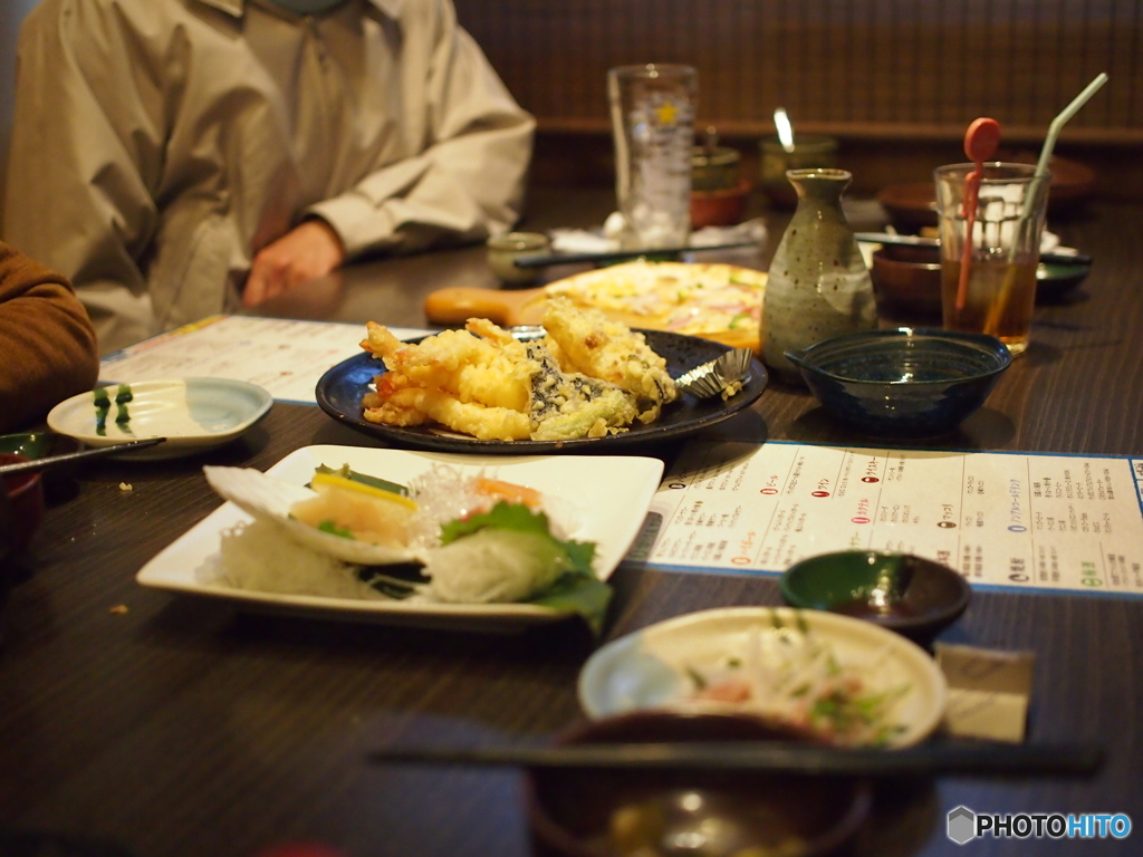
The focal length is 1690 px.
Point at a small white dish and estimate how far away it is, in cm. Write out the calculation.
Pixel: (565, 478)
Opposite edges: (135, 578), (652, 496)
Apparent span = sqrt((652 - 135)^2 + (578 - 496)^2) = 523 px
True span ≈ 22.2 cm
Depth = focal length * true span / apparent span = 1690 * 22.2 / 523 = 71.7 cm
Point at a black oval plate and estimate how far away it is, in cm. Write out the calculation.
Pixel: (669, 423)
Opposite edges: (326, 413), (761, 392)
Apparent span = sqrt((761 - 326)^2 + (413 - 392)^2) = 436 px
True span ≈ 22.0 cm
Depth = focal length * true span / apparent span = 1690 * 22.0 / 436 = 85.3 cm
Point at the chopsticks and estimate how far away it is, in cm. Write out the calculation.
Pixel: (775, 759)
Opposite edges: (370, 759), (1101, 764)
Apparent span = sqrt((1101 - 370)^2 + (764 - 759)^2) = 731 px
True span ≈ 22.7 cm
Depth = focal length * true span / apparent span = 1690 * 22.7 / 731 = 52.5 cm
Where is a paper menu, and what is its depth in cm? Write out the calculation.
Pixel: (243, 354)
Opposite edges: (102, 362), (426, 331)
Apparent span = sqrt((426 - 102)^2 + (362 - 331)^2) = 325 px
True span ≈ 20.2 cm
Depth = focal length * true span / apparent span = 1690 * 20.2 / 325 = 105.0 cm
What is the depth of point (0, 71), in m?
1.380
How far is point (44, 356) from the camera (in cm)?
87.6
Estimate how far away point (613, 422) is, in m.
0.827
